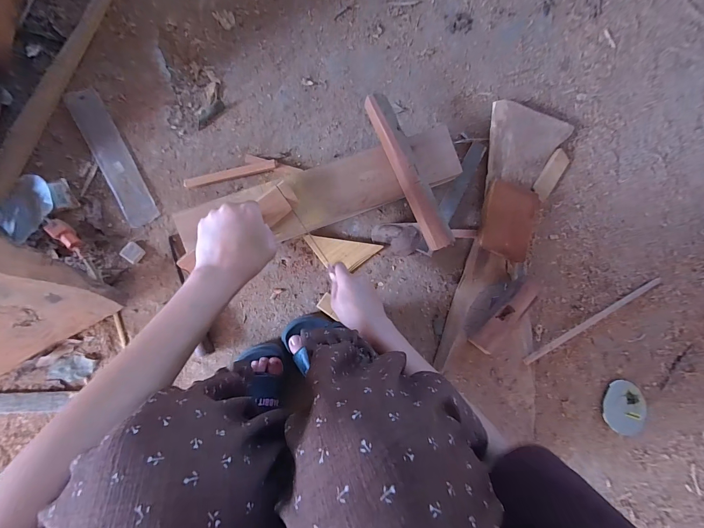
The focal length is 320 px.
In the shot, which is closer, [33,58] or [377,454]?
[377,454]

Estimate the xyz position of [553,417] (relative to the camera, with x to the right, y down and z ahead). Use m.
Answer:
(0.436, 0.331, 0.691)

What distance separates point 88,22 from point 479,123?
0.775 metres

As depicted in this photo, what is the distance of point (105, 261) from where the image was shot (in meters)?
0.575

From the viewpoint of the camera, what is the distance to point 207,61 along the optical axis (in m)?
0.639

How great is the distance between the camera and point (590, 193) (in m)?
0.711

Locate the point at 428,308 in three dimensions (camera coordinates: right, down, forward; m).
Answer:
(0.157, 0.091, 0.655)

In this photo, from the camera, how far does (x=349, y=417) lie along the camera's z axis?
0.173m

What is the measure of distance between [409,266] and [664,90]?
738mm

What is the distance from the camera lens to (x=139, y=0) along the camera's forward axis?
60.1cm

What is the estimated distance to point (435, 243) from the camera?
558 millimetres

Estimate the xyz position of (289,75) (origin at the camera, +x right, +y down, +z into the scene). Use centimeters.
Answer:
(-12.7, -38.4, 65.2)

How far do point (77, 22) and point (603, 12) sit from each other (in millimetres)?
1108

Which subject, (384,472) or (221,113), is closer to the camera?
(384,472)

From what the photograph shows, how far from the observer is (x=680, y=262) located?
0.742 m

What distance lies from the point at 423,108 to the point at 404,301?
0.415 m

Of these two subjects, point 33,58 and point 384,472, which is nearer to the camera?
point 384,472

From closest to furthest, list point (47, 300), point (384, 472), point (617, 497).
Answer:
point (384, 472) → point (47, 300) → point (617, 497)

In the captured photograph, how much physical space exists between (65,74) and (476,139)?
0.788 meters

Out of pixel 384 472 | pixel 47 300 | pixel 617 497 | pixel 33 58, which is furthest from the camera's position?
pixel 617 497

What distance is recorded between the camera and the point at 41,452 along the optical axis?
8.01 inches

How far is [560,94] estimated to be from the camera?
72.5 centimetres

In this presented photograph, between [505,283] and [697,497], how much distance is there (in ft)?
2.294
